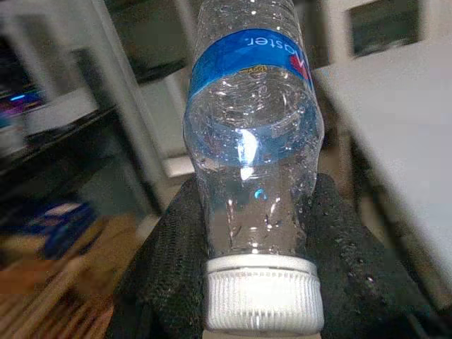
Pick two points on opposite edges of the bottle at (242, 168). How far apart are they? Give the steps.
True size ≈ 3.3 cm
Endpoints: (195, 168), (316, 168)
Size in pixels = 316 - 195 = 121 px
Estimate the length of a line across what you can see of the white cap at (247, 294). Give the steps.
True size ≈ 2.5 cm
Endpoints: (207, 294), (320, 294)
Size in pixels = 320 - 207 = 113 px
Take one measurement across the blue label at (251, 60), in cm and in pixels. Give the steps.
True size ≈ 3.8 cm
Endpoints: (194, 65), (306, 57)
Size in pixels = √((306 - 194)² + (65 - 57)²) = 112 px
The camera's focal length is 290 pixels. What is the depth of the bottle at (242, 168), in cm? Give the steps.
Depth = focal length × true size / size in pixels = 290 × 3.3 / 121 = 7.9 cm
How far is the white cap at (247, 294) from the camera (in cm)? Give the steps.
Depth = focal length × true size / size in pixels = 290 × 2.5 / 113 = 6.4 cm
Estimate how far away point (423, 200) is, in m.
0.218
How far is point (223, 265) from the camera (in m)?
0.064
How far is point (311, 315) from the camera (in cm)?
6.0
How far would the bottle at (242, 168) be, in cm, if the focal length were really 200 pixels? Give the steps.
Depth = focal length × true size / size in pixels = 200 × 3.3 / 121 = 5.5 cm
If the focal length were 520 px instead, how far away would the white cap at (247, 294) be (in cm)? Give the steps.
Depth = focal length × true size / size in pixels = 520 × 2.5 / 113 = 11.5 cm
